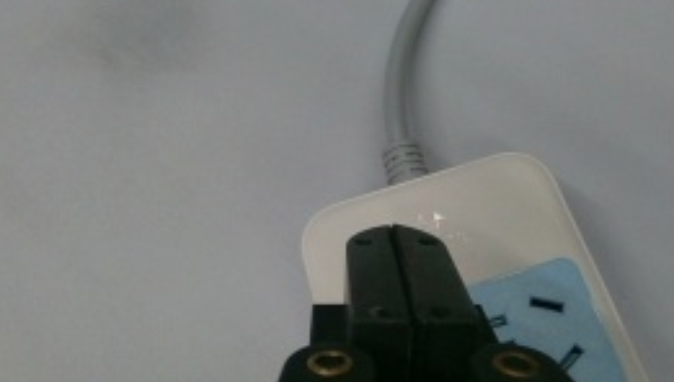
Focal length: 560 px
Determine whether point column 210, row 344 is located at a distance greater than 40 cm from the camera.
No.

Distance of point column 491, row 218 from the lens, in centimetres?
About 14.6 cm.

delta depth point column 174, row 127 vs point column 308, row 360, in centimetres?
About 13.5 cm.

